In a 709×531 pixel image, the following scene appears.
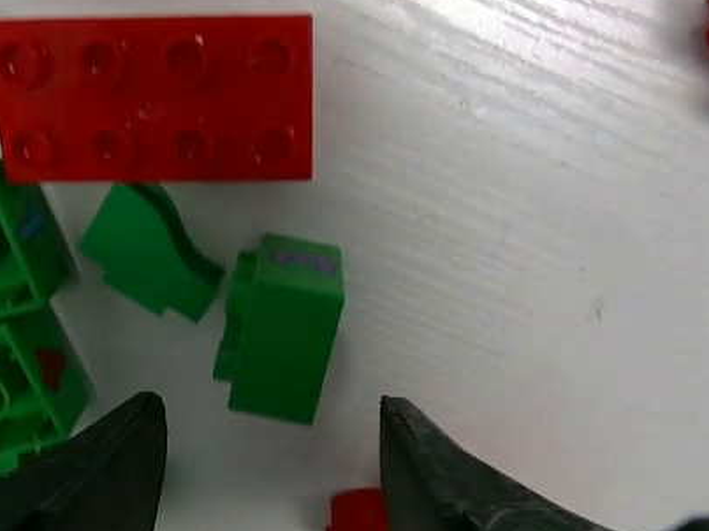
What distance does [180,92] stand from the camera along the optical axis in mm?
134

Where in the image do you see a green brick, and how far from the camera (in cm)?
(282, 329), 14.2 cm

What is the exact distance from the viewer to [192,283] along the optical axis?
153mm

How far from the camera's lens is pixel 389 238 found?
0.552 feet

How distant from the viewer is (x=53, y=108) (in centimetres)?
13.5

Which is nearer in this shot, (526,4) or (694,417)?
(526,4)

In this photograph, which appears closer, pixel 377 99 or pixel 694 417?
pixel 377 99

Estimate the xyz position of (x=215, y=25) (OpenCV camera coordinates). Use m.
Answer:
(-0.026, -0.044, 0.131)

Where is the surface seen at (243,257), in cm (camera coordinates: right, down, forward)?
(-2.6, -0.2, 16.0)

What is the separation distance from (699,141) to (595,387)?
65 mm

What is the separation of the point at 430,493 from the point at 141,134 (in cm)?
9.0

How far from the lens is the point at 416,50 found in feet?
0.51

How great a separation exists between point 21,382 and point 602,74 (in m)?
0.15

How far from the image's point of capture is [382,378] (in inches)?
7.11

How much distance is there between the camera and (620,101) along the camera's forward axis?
0.16 m

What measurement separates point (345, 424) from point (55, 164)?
0.10 metres

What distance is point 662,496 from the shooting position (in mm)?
198

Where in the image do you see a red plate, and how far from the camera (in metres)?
[152,97], 0.134 metres
